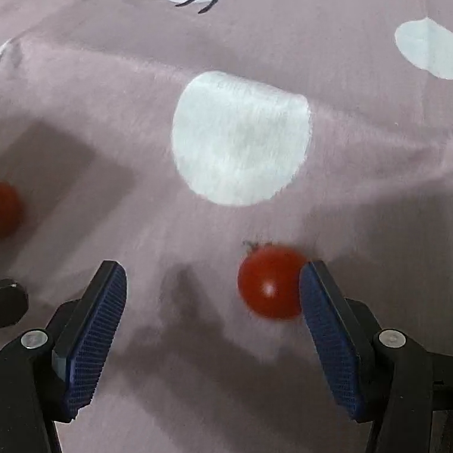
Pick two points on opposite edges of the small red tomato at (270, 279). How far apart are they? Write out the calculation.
Physical span ≈ 2.8 cm
Edge pixels: (266, 317), (275, 244)
Span in pixels = √((275 − 266)² + (317 − 244)²) = 74 px
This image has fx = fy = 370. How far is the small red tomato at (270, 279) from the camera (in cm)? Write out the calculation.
Distance from the camera = focal length × physical span ÷ span in pixels = 370 × 2.8 ÷ 74 = 14.0 cm
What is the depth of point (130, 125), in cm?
18.7
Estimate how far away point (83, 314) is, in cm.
8.5
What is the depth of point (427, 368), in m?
0.061
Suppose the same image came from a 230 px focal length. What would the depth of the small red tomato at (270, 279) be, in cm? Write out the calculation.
Distance from the camera = focal length × physical span ÷ span in pixels = 230 × 2.8 ÷ 74 = 8.7 cm
